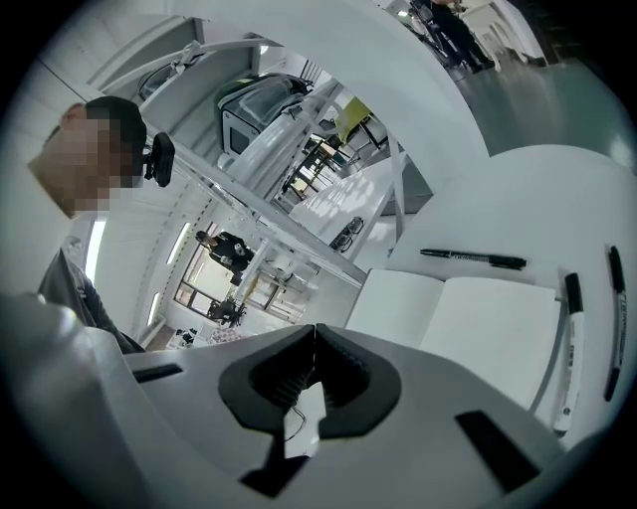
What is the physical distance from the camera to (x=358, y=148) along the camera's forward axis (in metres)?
2.549

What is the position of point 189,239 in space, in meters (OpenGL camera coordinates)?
(-4.080, 0.409, -3.923)

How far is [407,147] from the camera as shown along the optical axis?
1.307 ft

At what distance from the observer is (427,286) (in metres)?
0.183

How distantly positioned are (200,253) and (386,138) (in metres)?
5.296

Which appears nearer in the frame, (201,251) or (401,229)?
(401,229)

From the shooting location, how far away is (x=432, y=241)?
0.218m

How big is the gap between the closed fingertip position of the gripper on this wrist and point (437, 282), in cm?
18.6

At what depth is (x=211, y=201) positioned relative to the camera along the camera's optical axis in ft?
13.837

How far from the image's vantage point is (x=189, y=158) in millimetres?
246

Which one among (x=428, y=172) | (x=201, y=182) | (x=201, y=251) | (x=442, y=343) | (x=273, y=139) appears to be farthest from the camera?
(x=201, y=251)

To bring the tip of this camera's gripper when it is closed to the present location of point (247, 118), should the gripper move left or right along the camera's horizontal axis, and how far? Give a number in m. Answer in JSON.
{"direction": "left", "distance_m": 0.189}

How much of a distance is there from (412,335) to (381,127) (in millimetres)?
2873

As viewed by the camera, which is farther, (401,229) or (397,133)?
(401,229)

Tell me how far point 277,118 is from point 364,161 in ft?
7.790

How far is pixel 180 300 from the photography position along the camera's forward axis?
3818mm

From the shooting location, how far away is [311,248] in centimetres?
38.0

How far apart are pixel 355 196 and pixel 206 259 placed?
4810 mm

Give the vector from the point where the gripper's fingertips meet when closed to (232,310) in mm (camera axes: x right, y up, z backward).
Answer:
(-2440, -1638, -3703)

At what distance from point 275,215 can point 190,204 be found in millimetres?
4474

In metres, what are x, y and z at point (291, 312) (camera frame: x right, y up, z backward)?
(-0.375, -0.858, -2.009)

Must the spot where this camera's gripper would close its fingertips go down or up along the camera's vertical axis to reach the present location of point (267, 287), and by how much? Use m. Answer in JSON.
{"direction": "down", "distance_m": 0.394}

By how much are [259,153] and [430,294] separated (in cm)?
46.1

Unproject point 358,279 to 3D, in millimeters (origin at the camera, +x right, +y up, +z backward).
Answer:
(126, -86, -448)

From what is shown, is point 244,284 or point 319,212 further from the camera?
point 244,284

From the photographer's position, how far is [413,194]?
31.76 inches

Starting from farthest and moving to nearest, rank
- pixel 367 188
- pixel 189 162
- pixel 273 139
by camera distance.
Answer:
pixel 367 188
pixel 273 139
pixel 189 162
